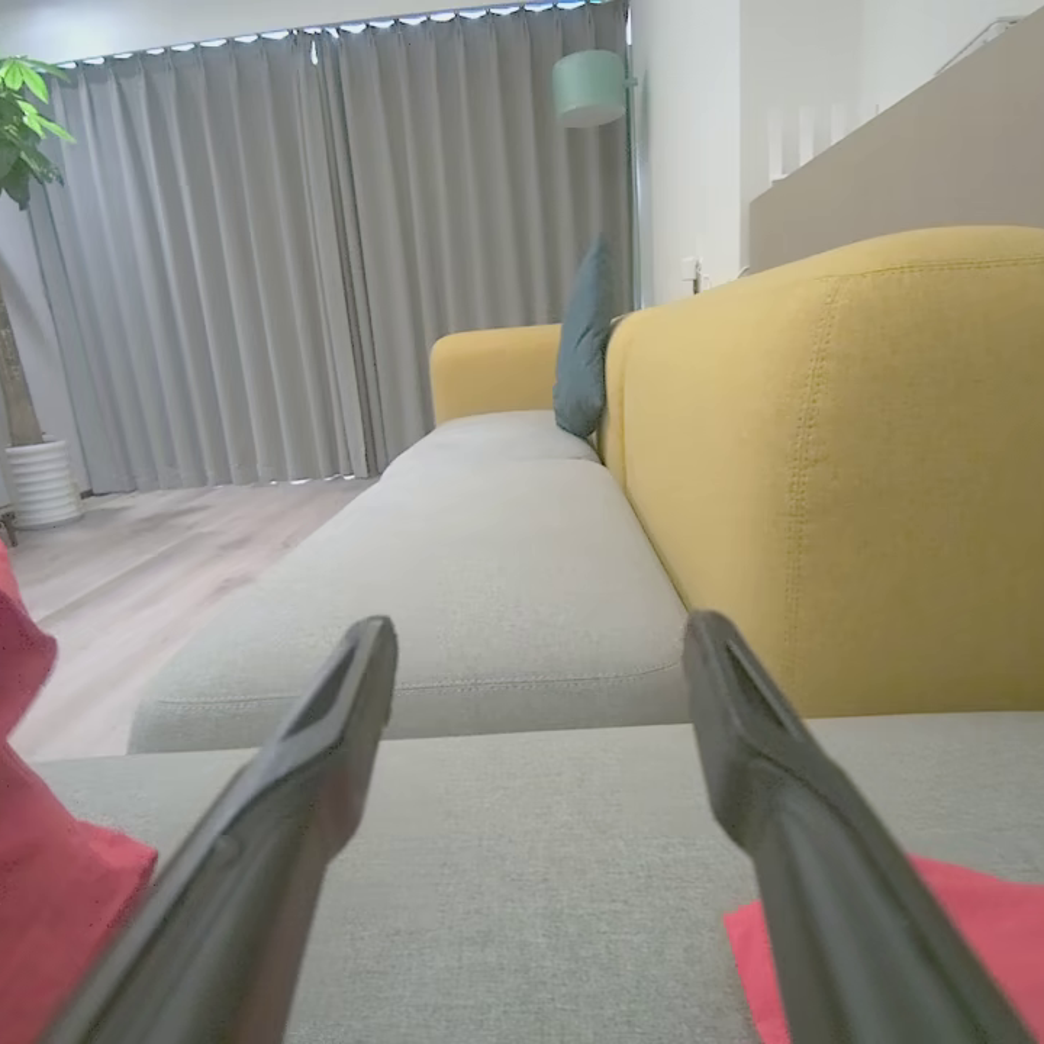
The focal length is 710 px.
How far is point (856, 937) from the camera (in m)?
0.061
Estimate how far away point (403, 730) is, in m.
0.625
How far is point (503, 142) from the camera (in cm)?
336.4
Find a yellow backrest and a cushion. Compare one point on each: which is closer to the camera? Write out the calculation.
Yellow backrest: at (893, 429), depth ≈ 49.7 cm
Cushion: at (500, 556), depth ≈ 86.9 cm
Comparison: 49.7 < 86.9
Answer: yellow backrest
